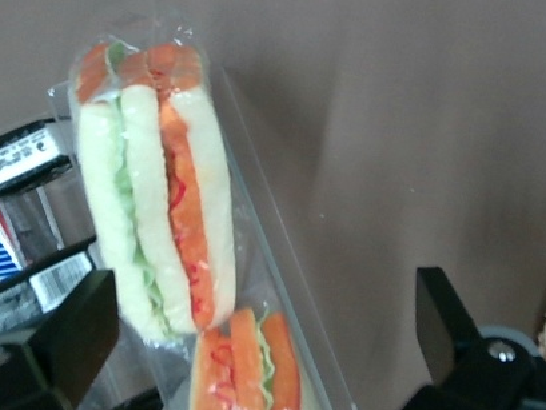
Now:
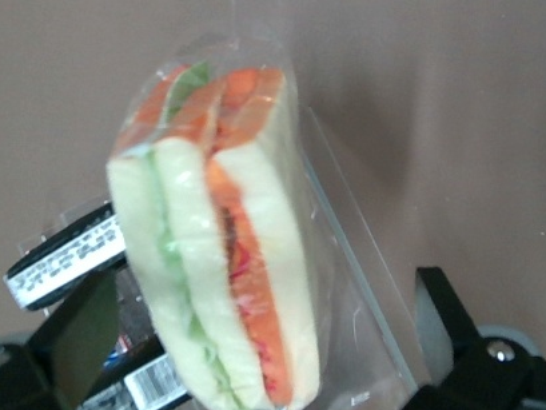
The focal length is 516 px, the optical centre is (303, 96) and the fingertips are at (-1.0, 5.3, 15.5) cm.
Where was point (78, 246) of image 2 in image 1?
out of view
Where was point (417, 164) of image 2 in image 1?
[317, 128]
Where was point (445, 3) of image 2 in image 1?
out of view
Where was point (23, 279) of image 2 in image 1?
out of view
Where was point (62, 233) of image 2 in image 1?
out of view
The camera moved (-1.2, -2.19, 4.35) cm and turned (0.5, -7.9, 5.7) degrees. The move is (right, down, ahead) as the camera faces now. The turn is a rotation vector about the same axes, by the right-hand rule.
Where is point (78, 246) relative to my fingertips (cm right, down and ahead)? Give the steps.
In image 1: out of view, so can't triangulate
Estimated depth ≈ 24.7 cm
Right of the camera = (x - centre x) × depth / focal length = (78 - 303) × 24.7 / 516 = -10.8 cm
Down from the camera = (y - centre y) × depth / focal length = (246 - 96) × 24.7 / 516 = 7.2 cm
Offset = (right, down, depth) - fingertips = (-10.8, 7.2, 24.7) - (-1.0, 5.3, 15.5) = (-9.8, 1.9, 9.2) cm
Between the fingers? no
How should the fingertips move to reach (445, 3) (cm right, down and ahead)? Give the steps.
In image 1: out of view, so can't triangulate
Estimated depth ≈ 36.7 cm
Right of the camera = (x - centre x) × depth / focal length = (445 - 303) × 36.7 / 516 = 10.1 cm
Down from the camera = (y - centre y) × depth / focal length = (3 - 96) × 36.7 / 516 = -6.6 cm
Offset = (right, down, depth) - fingertips = (10.1, -6.6, 36.7) - (-1.0, 5.3, 15.5) = (11.1, -11.9, 21.2) cm
Between the fingers? no
